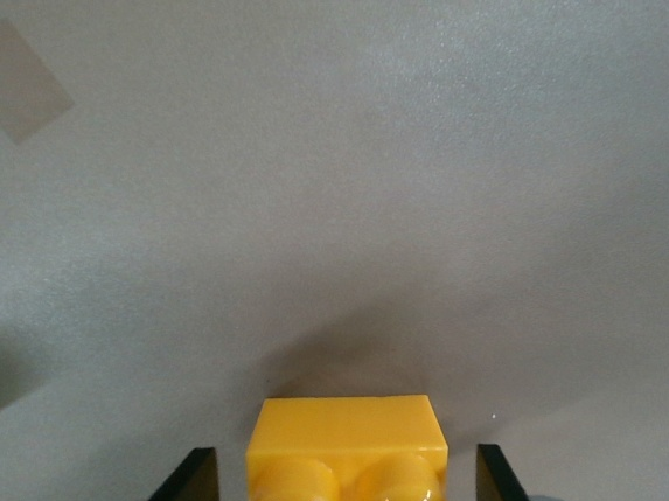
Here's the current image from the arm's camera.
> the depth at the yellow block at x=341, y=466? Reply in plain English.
Around 5.5 in.
